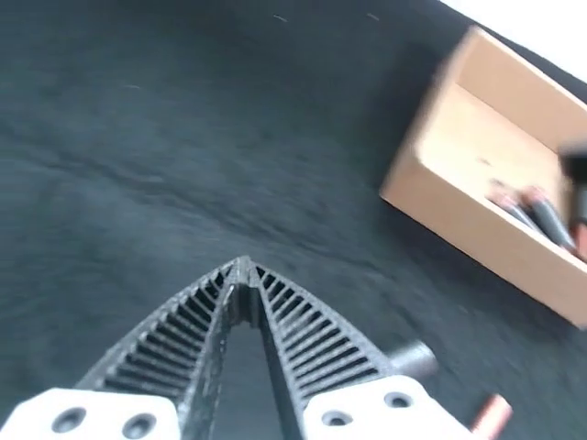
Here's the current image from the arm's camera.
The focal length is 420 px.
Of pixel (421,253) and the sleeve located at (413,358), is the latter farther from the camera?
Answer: no
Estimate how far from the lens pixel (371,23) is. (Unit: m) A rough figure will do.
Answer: roughly 0.32 meters
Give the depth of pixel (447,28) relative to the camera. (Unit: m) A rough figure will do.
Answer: roughly 0.36 meters
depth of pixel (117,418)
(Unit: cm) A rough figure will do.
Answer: roughly 7 centimeters
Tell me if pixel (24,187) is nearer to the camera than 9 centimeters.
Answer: no
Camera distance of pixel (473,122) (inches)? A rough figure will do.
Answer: roughly 12 inches
